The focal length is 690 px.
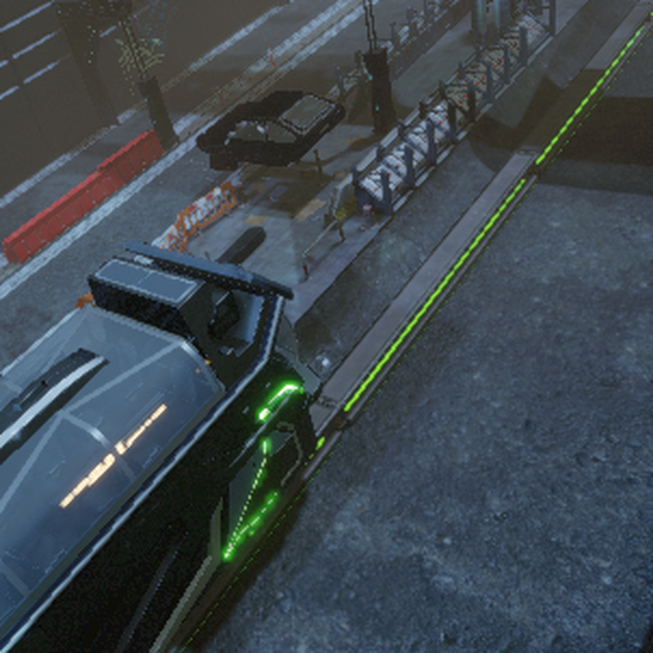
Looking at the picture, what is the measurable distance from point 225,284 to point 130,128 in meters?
18.5

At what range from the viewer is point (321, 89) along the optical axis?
25167mm

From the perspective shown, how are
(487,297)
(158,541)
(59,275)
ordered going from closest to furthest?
(158,541), (487,297), (59,275)

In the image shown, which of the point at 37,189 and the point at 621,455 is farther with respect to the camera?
the point at 37,189

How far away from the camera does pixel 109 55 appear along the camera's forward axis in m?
26.5

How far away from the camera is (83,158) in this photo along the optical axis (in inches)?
986

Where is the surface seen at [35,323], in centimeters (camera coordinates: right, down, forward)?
(-783, -9, 1752)

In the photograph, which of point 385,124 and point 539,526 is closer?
point 539,526

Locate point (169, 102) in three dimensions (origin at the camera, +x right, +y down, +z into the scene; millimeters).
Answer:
(-6481, -9110, 27458)

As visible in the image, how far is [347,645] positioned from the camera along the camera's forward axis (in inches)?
441

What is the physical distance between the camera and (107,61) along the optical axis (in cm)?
2664

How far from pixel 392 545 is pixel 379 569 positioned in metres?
0.51

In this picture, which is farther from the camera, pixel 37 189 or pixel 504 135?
pixel 37 189

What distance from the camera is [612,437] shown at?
44.1 feet

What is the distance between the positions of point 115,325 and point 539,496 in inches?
309

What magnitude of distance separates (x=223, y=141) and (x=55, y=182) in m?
8.35

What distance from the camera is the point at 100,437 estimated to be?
7.94 metres

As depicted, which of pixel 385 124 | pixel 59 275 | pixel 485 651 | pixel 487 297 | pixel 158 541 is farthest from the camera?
pixel 385 124

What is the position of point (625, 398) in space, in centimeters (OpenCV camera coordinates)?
(544, 135, 1406)

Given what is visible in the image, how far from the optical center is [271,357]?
10.0 metres

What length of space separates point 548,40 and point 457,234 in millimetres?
10424

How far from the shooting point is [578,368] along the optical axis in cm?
1480

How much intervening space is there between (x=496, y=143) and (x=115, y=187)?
11939mm
